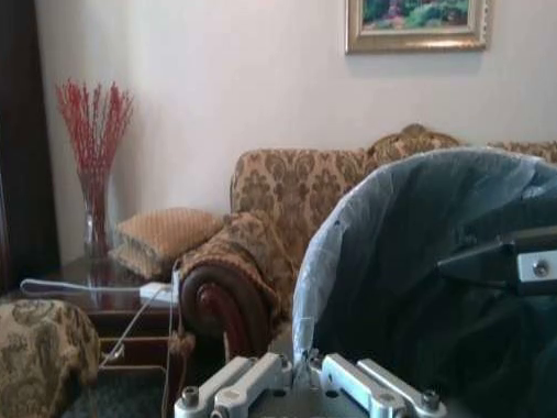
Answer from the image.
1. How much distance lies between the bin @ 449,286 and pixel 97,200, point to point? In meters, please.
The distance is about 2.13 m.
2. How much distance lies between pixel 144,118 and pixel 341,19, point to point? In meters, please.
The distance is about 1.26 m.
3. How much distance lies between pixel 82,157 and pixel 137,102, point to point? In meters, please.
The distance is about 0.41 m.
4. How much distance lies between pixel 185,274 and pixel 270,40, point to point? In meters, please.
The distance is about 1.28 m.
5. Tell me if pixel 185,274 is farther away than the bin @ 449,286. Write 1 for yes and 0 for no.
1
6. Say whether pixel 97,200 is located less than 3 m from the camera that shot this. Write 1 for yes and 0 for no.
1
7. From this vantage point, how far off is pixel 137,102? In meters, please.
The depth is 2.20 m.
